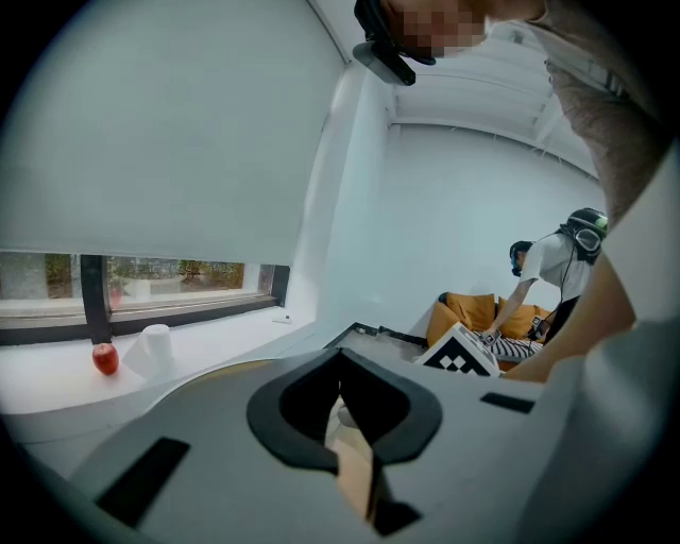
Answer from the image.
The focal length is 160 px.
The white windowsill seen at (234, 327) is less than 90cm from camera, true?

yes

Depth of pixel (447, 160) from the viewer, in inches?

59in

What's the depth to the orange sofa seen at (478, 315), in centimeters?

122cm

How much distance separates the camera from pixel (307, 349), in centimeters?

92cm

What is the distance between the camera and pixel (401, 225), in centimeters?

172cm

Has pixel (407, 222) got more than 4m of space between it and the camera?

no

